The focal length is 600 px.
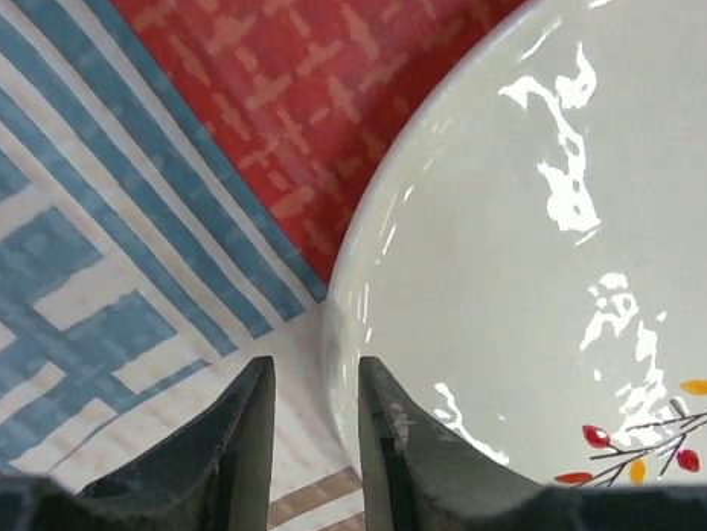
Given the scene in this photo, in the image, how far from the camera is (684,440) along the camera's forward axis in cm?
19.8

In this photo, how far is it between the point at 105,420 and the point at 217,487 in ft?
0.381

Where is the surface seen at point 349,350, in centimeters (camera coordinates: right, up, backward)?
(-0.1, -2.4, -16.4)

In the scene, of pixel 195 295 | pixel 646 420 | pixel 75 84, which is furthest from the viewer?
pixel 646 420

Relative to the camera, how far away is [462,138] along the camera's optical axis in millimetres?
142

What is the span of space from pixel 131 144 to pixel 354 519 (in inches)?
5.89

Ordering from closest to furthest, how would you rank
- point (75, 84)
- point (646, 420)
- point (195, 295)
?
point (75, 84) < point (195, 295) < point (646, 420)

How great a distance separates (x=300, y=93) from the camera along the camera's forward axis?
139mm

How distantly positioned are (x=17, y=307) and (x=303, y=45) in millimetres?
99

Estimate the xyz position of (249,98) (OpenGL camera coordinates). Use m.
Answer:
(-0.024, 0.038, -0.138)

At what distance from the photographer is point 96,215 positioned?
0.145m

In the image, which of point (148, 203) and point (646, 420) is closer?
point (148, 203)

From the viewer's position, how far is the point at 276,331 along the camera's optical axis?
0.170 m

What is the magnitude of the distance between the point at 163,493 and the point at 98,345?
10.6cm

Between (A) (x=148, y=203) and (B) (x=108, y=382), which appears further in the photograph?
(B) (x=108, y=382)

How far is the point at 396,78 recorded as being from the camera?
14.1cm

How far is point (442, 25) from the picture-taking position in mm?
137

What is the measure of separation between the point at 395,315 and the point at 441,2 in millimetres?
78

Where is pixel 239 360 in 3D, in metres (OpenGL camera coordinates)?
(-0.033, -0.029, -0.173)

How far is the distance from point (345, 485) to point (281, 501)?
0.023 m

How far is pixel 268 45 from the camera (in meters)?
0.133

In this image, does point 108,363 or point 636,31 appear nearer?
point 636,31

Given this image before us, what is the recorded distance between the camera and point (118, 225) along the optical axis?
148 millimetres
